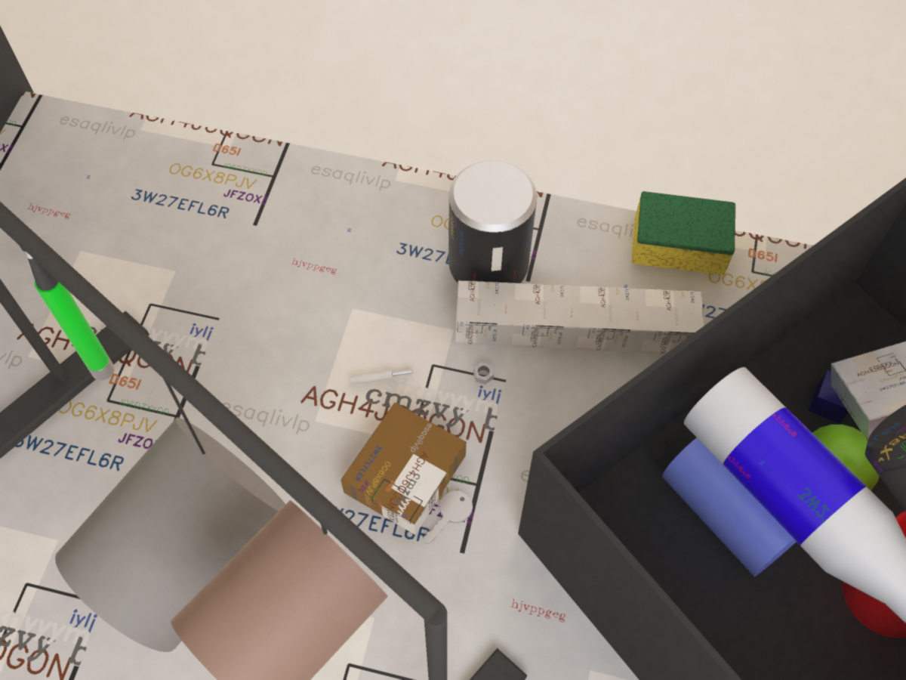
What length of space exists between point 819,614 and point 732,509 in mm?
113

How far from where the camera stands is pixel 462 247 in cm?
89.7

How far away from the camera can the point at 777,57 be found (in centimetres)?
204.4

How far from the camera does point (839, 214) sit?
186.3 centimetres

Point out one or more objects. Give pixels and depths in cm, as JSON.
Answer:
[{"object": "can", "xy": [491, 223], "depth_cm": 85.8}, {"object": "key", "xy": [451, 512], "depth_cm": 85.0}]

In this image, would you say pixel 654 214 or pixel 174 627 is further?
pixel 654 214

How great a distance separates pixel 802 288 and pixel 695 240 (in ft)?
0.41

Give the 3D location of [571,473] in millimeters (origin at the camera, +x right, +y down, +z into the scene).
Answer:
(89, 101, 790)

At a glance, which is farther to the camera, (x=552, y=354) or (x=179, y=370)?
(x=552, y=354)

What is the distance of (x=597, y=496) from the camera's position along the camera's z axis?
0.86 metres

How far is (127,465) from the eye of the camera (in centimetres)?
87.2

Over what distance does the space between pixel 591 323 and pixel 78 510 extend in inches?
17.81

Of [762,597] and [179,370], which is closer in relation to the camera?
[179,370]

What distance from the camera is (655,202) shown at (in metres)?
0.96

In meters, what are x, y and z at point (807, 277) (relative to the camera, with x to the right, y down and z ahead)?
(0.278, -0.049, 0.821)

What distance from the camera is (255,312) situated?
0.94m

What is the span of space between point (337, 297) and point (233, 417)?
19.22 inches

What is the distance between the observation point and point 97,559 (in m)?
0.59
